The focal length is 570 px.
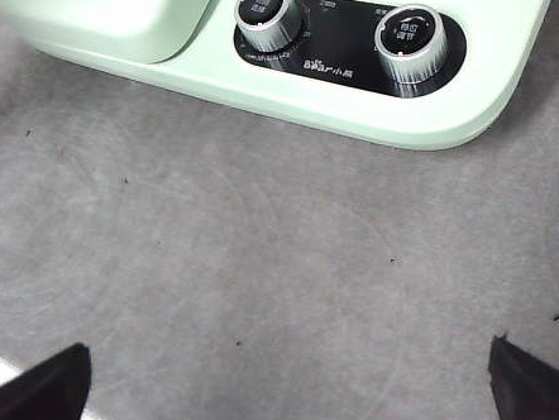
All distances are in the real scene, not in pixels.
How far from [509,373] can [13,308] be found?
372 millimetres

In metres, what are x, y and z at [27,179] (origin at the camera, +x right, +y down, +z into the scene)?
(-0.191, -0.023, 0.438)

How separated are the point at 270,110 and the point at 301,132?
4.0cm

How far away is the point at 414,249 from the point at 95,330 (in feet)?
0.687

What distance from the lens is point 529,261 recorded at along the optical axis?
0.957ft

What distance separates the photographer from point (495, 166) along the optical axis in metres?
0.315

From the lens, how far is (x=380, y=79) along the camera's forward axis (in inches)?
11.56

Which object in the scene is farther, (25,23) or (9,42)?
(9,42)

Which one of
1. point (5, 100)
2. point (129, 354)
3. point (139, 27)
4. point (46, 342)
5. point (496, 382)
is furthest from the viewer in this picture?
point (5, 100)

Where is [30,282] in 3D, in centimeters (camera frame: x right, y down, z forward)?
(-17.4, 5.1, 40.3)

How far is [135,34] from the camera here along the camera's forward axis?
0.333 meters

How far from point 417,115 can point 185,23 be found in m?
0.152

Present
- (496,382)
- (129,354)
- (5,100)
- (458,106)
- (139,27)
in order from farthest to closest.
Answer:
1. (5,100)
2. (129,354)
3. (139,27)
4. (458,106)
5. (496,382)

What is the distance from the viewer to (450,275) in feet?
0.994

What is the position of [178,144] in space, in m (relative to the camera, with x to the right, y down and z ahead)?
(-0.070, -0.045, 0.399)

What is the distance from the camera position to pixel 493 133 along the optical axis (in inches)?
12.66

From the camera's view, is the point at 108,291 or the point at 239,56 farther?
the point at 108,291

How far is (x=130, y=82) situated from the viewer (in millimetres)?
435

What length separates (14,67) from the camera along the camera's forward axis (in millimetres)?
488

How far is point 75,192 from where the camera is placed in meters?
0.416

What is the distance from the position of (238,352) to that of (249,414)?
3.5 centimetres

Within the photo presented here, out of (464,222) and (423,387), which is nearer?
(423,387)

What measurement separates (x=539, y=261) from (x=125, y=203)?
0.264m
